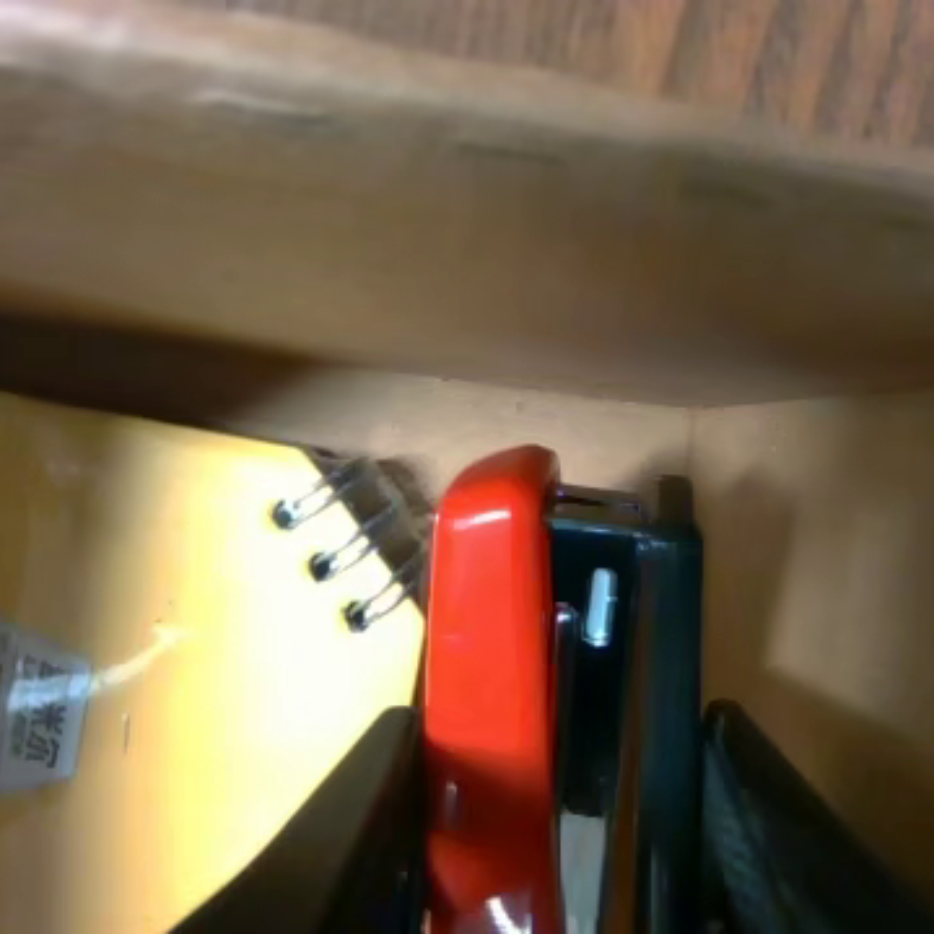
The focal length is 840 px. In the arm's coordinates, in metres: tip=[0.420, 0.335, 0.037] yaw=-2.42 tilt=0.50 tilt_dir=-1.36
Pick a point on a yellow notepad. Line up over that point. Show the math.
Yellow notepad: at (76, 686)
Where the gripper would land: (548, 772)
Offset right in the picture ≈ -0.057 m
Offset up in the picture ≈ 0.005 m
Picture right, in the arm's axes = (cos(yaw), sin(yaw)) = (cos(-2.42), sin(-2.42)) = (-0.751, -0.661)
Picture up, in the arm's axes = (-sin(yaw), cos(yaw)) = (0.661, -0.751)
Move = offset right · picture right + offset up · picture up = -0.057 · (-0.751, -0.661) + 0.005 · (0.661, -0.751) = (0.046, 0.034) m
New position = tip + move = (0.420, 0.335) + (0.046, 0.034) = (0.466, 0.369) m
Distance to move = √(0.046² + 0.034²) = 0.057 m
Lined up before the move (within 0.02 m)? 0.057 ≥ 0.02, so no
